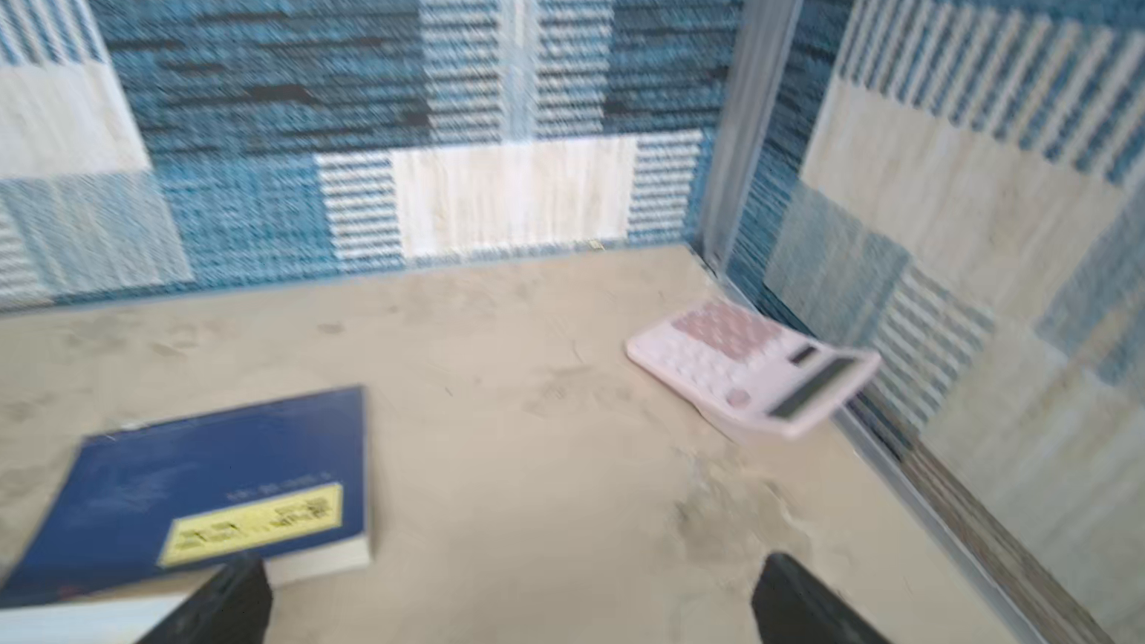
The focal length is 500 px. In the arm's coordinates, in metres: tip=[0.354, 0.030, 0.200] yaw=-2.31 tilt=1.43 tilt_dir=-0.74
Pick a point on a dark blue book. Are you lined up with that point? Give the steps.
Dark blue book: at (181, 493)
Where the gripper would land, going straight down: below the picture
Offset right in the picture ≈ -0.199 m
Offset up in the picture ≈ 0.142 m
Picture right, in the arm's axes = (cos(yaw), sin(yaw)) = (cos(-2.31), sin(-2.31)) = (-0.674, -0.739)
Picture up, in the arm's axes = (-sin(yaw), cos(yaw)) = (0.739, -0.674)
Move = offset right × picture right + offset up × picture up = -0.199 × (-0.674, -0.739) + 0.142 × (0.739, -0.674) = (0.239, 0.051) m
New position = tip + move = (0.354, 0.030) + (0.239, 0.051) = (0.593, 0.081) m
Distance to move = √(0.239² + 0.051²) = 0.244 m
Lined up (within 0.02 m)? 0.244 ≥ 0.02, so no
